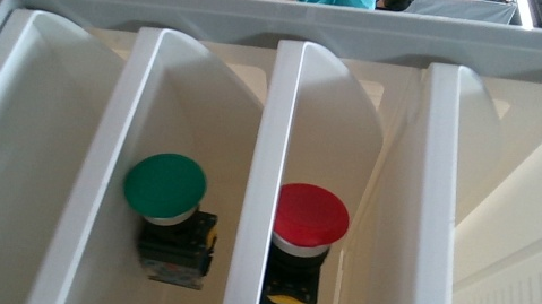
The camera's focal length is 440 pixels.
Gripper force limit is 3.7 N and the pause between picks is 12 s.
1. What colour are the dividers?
White
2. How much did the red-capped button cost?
Can't tell from the photo
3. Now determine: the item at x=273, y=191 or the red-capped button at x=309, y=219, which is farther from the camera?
The red-capped button.
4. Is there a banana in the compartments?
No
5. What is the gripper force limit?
3.7 N
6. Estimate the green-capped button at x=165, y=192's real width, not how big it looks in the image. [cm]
3.8 cm.
